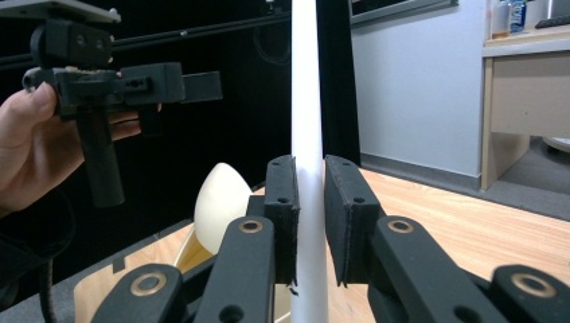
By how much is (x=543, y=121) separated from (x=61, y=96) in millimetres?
1618

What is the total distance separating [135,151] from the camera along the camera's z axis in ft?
4.33

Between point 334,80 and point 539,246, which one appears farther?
point 334,80

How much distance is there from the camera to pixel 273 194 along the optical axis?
0.08 metres

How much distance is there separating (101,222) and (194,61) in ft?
2.80

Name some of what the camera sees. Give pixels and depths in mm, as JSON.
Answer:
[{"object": "rod", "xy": [307, 101], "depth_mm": 102}]

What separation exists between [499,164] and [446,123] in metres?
0.36

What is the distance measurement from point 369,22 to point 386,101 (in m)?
0.47

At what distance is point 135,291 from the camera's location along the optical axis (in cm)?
5.2

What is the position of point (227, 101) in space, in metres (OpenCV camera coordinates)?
(-0.296, -0.311, 1.528)

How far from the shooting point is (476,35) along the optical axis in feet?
4.20

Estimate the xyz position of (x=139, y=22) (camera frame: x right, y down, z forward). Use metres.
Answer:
(-0.611, -0.584, 1.220)

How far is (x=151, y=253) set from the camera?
57.0 cm

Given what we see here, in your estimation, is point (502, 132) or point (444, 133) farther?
point (444, 133)

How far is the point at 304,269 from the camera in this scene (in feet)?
0.28

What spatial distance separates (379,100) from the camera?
1827mm

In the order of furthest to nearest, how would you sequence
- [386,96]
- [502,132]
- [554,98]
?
[386,96] > [502,132] > [554,98]

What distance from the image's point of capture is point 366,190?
0.261 feet
